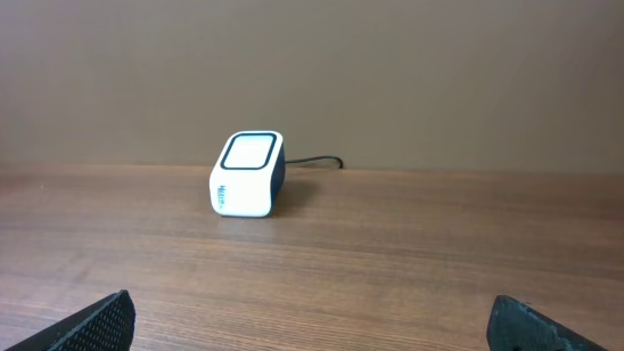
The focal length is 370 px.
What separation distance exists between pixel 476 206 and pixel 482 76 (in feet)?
0.64

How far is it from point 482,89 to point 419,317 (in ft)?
1.22

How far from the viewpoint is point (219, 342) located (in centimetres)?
32.3

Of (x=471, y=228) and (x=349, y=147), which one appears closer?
(x=471, y=228)

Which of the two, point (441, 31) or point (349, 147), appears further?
point (349, 147)

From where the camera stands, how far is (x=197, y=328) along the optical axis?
34.1cm

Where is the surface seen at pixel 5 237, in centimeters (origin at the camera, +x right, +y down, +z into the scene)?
(-44.1, 8.9, 52.4)

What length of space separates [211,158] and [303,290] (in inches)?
15.90

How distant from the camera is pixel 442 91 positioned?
22.17 inches

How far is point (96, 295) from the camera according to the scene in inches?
15.42

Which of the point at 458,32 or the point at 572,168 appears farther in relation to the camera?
the point at 572,168

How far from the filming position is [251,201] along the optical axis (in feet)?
1.66

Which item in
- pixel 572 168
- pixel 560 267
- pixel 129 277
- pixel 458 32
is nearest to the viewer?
pixel 560 267

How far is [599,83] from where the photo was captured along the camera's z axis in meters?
0.51

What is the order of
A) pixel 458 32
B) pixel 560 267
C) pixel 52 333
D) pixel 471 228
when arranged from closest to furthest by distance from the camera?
pixel 52 333 < pixel 560 267 < pixel 471 228 < pixel 458 32

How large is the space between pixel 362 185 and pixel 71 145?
2.022 ft

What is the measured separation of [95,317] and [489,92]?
0.58 metres

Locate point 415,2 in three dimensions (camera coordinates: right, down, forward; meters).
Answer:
(0.145, -0.243, 0.518)

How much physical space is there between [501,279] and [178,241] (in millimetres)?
381

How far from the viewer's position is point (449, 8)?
1.681 feet

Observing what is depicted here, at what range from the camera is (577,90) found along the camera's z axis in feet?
1.72

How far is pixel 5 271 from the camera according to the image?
0.45 metres

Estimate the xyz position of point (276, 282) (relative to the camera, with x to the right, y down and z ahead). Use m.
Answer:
(-0.038, 0.113, 0.394)
